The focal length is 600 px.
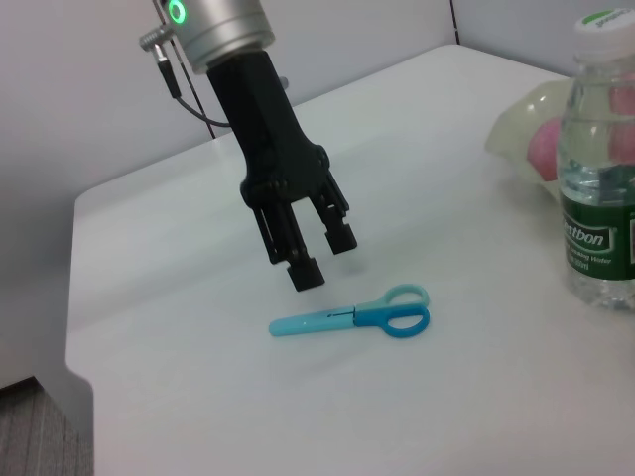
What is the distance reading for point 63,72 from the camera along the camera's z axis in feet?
2.428

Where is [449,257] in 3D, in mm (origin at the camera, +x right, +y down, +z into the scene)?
(100, 14, 477)

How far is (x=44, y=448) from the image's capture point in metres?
1.571

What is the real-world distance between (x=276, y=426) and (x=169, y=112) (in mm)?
549

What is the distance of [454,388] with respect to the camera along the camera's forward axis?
1.207ft

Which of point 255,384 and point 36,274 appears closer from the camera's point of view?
point 255,384

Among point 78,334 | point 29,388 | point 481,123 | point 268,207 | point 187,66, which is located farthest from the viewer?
point 29,388

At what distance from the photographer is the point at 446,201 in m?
0.544

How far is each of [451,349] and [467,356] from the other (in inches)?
0.49

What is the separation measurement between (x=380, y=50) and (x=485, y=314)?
1.895ft

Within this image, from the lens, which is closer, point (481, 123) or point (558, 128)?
point (558, 128)

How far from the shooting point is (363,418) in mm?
368

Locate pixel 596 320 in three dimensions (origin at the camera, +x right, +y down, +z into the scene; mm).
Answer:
(171, 51, 381)

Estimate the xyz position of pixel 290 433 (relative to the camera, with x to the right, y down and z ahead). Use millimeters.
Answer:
(-21, 121, 374)

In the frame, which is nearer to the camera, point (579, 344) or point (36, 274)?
point (579, 344)

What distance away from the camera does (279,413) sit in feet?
1.283

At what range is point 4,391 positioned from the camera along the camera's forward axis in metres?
1.829

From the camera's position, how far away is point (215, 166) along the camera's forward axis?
2.534ft

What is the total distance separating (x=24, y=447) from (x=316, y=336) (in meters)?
1.475

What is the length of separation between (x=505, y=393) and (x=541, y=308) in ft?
0.247

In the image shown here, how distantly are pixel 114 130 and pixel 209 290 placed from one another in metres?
0.367

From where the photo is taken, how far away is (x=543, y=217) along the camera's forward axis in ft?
1.589

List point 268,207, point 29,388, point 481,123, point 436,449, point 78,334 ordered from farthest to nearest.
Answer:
point 29,388, point 481,123, point 78,334, point 268,207, point 436,449
